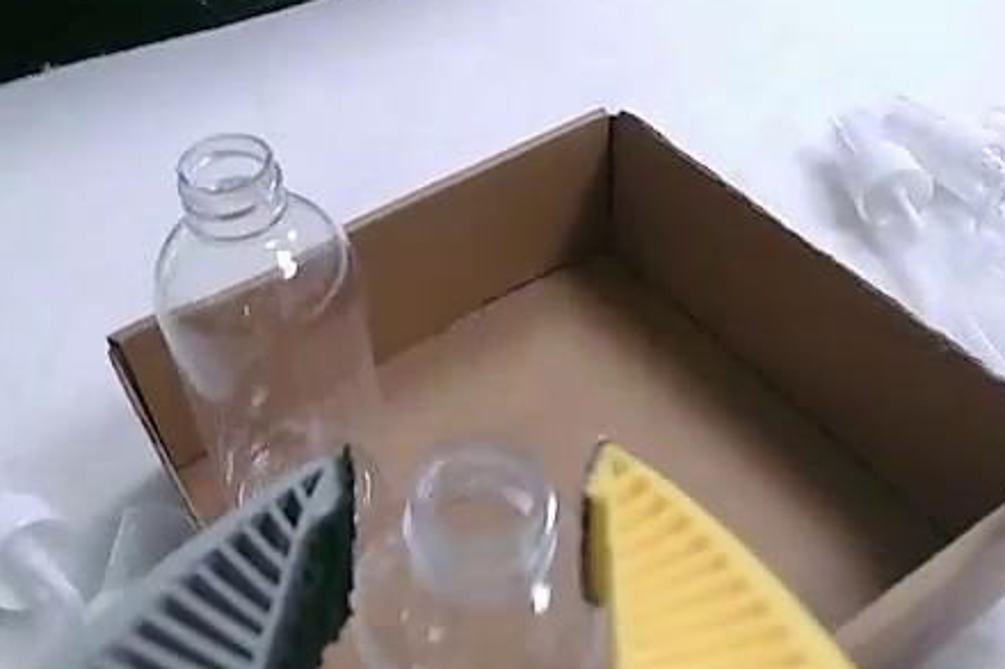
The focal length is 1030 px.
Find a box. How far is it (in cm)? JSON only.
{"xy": [579, 293], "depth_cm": 37.9}
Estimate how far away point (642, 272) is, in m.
0.380
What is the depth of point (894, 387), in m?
0.294
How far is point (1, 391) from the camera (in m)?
0.364
